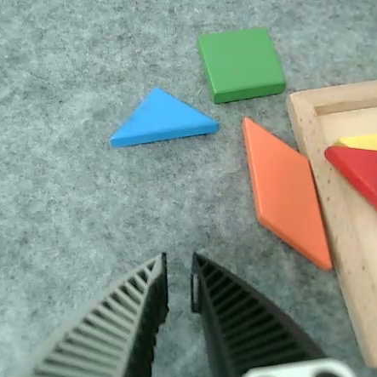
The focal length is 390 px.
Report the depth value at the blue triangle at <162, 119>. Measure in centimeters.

About 16.4 centimeters.

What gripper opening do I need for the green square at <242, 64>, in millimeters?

About 35 millimeters.

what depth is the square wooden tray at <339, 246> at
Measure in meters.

About 0.146 meters.

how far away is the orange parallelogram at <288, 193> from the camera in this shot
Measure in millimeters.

About 155 millimeters.

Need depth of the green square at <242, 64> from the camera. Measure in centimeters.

About 17.5 centimeters.

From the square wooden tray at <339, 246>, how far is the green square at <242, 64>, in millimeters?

About 91 millimeters.

